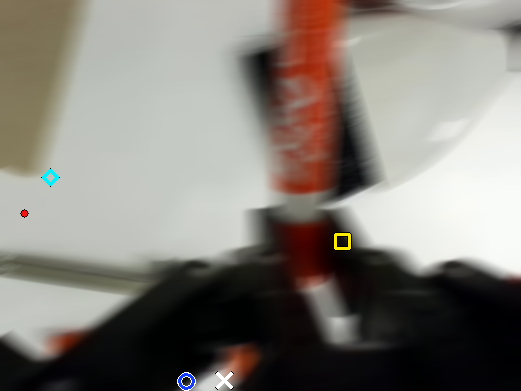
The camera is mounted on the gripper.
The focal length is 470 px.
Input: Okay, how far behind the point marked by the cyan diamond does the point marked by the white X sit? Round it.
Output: Approx. 14 cm
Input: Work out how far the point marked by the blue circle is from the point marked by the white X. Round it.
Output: Approx. 42 cm
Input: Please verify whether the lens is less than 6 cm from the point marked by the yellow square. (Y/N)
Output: N
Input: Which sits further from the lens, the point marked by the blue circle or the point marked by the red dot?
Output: The point marked by the red dot
